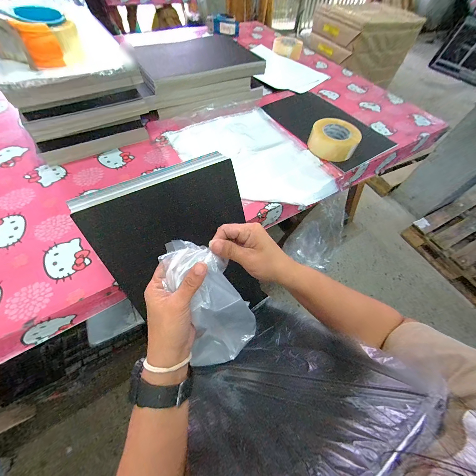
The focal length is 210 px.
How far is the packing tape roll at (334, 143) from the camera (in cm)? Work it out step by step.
Endpoints: (307, 139), (361, 139)
Physical size ≈ 15.2 cm
Size in pixels = 361 - 307 = 54 px
Distance from the camera = focal length * physical size / size in pixels = 210 * 15.2 / 54 = 59.1 cm
